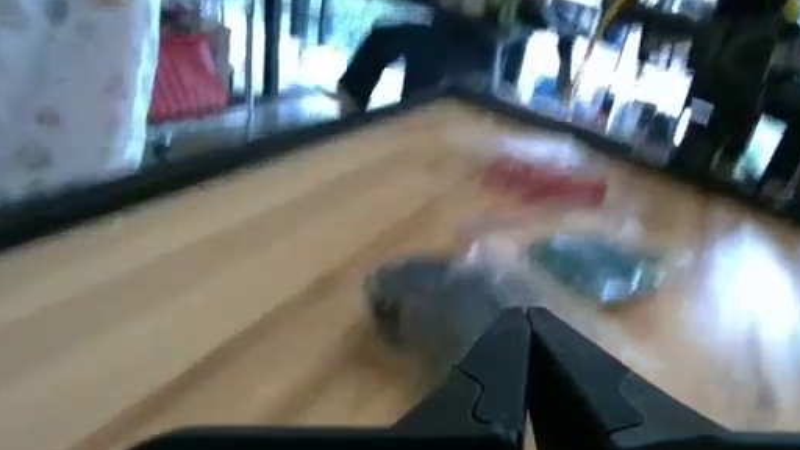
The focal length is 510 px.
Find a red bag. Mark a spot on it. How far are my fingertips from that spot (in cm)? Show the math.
Where the fingertips would meet: pixel (523, 333), depth ~ 11.0 cm
Red bag: pixel (188, 89), depth ~ 157.0 cm
Ahead = object depth - fingertip depth = 157.0 - 11.0 = 146.0 cm
Right of the fingertips ~ -91.4 cm
Down from the fingertips ~ -50.5 cm
Straight-line distance = sqrt(ahead**2 + right**2 + down**2) = sqrt(146.0**2 + (-91.4)**2 + (-50.5)**2) = 179.5 cm
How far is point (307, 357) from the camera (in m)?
0.280
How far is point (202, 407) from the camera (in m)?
0.238
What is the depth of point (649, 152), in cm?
70.1
